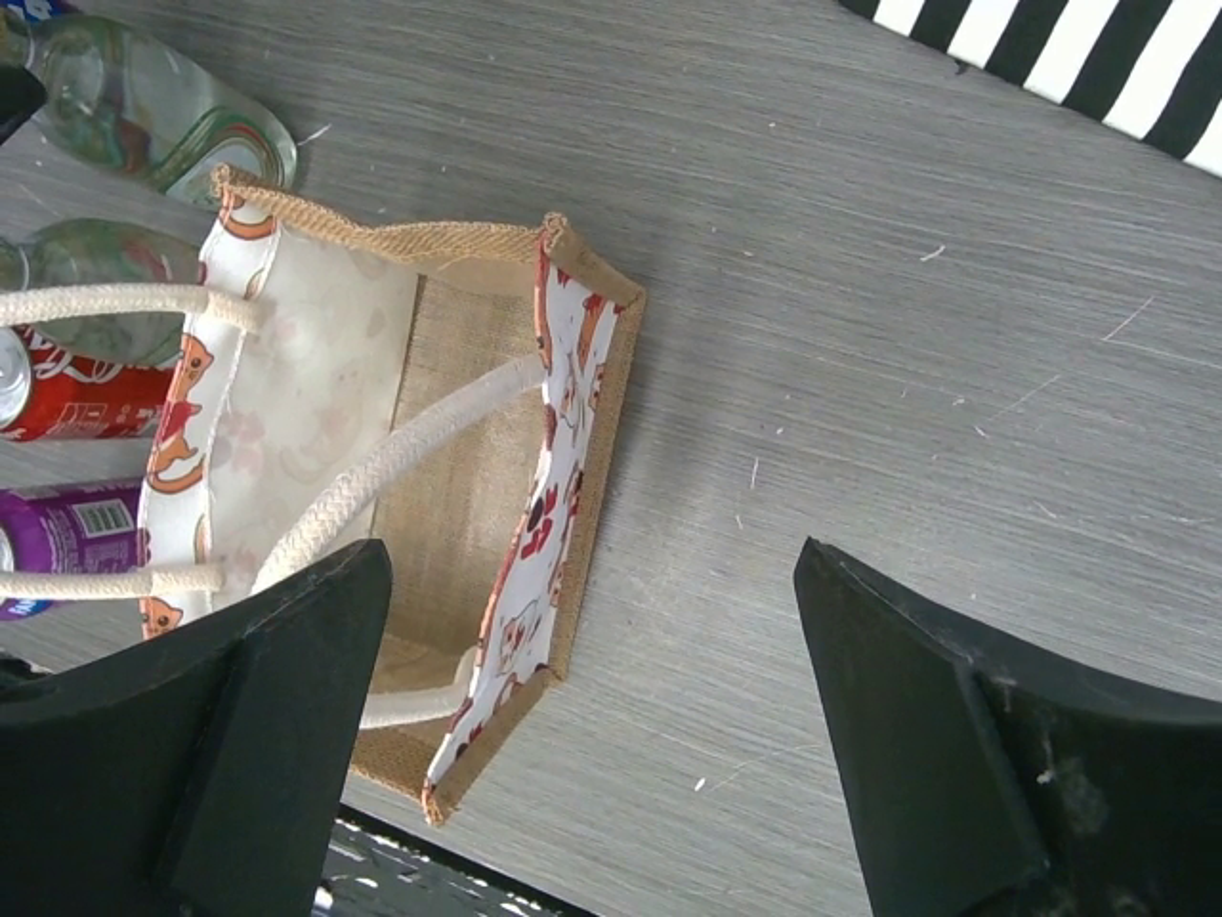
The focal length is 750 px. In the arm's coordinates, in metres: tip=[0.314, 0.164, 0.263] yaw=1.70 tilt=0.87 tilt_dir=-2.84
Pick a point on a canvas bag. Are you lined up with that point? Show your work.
Canvas bag: pixel (350, 348)
Going straight down, the gripper lands at: (691, 493)
Gap right in the picture: about -0.163 m
Gap up in the picture: about 0.073 m
Picture right, in the arm's axes = (cos(yaw), sin(yaw)) = (cos(1.70), sin(1.70)) = (-0.129, 0.992)
Picture up, in the arm's axes = (-sin(yaw), cos(yaw)) = (-0.992, -0.129)
Move = gap right * picture right + gap up * picture up = -0.163 * (-0.129, 0.992) + 0.073 * (-0.992, -0.129) = (-0.051, -0.171) m
Goal = tip + move = (0.314, 0.164) + (-0.051, -0.171) = (0.263, -0.007) m
Length of the move = sqrt((-0.051)^2 + (-0.171)^2) = 0.178 m
Lined up (within 0.02 m)? 0.178 >= 0.02, so no
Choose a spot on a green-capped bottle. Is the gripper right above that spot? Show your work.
Green-capped bottle: pixel (134, 106)
Going straight down, the gripper lands at: (691, 493)
Gap right in the picture: about -0.230 m
Gap up in the picture: about 0.171 m
Picture right, in the arm's axes = (cos(yaw), sin(yaw)) = (cos(1.70), sin(1.70)) = (-0.129, 0.992)
Picture up, in the arm's axes = (-sin(yaw), cos(yaw)) = (-0.992, -0.129)
Move = gap right * picture right + gap up * picture up = -0.230 * (-0.129, 0.992) + 0.171 * (-0.992, -0.129) = (-0.140, -0.250) m
Goal = tip + move = (0.314, 0.164) + (-0.140, -0.250) = (0.174, -0.086) m
Length of the move = sqrt((-0.140)^2 + (-0.250)^2) = 0.287 m
Lined up (within 0.02 m)? 0.287 >= 0.02, so no
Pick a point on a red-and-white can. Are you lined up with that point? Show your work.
Red-and-white can: pixel (58, 392)
Going straight down, the gripper lands at: (691, 493)
Gap right in the picture: about -0.288 m
Gap up in the picture: about 0.051 m
Picture right, in the arm's axes = (cos(yaw), sin(yaw)) = (cos(1.70), sin(1.70)) = (-0.129, 0.992)
Picture up, in the arm's axes = (-sin(yaw), cos(yaw)) = (-0.992, -0.129)
Move = gap right * picture right + gap up * picture up = -0.288 * (-0.129, 0.992) + 0.051 * (-0.992, -0.129) = (-0.013, -0.292) m
Goal = tip + move = (0.314, 0.164) + (-0.013, -0.292) = (0.301, -0.128) m
Length of the move = sqrt((-0.013)^2 + (-0.292)^2) = 0.292 m
Lined up (within 0.02 m)? 0.292 >= 0.02, so no
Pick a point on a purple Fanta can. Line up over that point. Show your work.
Purple Fanta can: pixel (65, 526)
Going straight down, the gripper lands at: (691, 493)
Gap right in the picture: about -0.303 m
Gap up in the picture: about -0.015 m
Picture right, in the arm's axes = (cos(yaw), sin(yaw)) = (cos(1.70), sin(1.70)) = (-0.129, 0.992)
Picture up, in the arm's axes = (-sin(yaw), cos(yaw)) = (-0.992, -0.129)
Move = gap right * picture right + gap up * picture up = -0.303 * (-0.129, 0.992) + (-0.015) * (-0.992, -0.129) = (0.054, -0.299) m
Goal = tip + move = (0.314, 0.164) + (0.054, -0.299) = (0.368, -0.135) m
Length of the move = sqrt(0.054^2 + (-0.299)^2) = 0.304 m
Lined up already (within 0.02 m)? 0.304 >= 0.02, so no
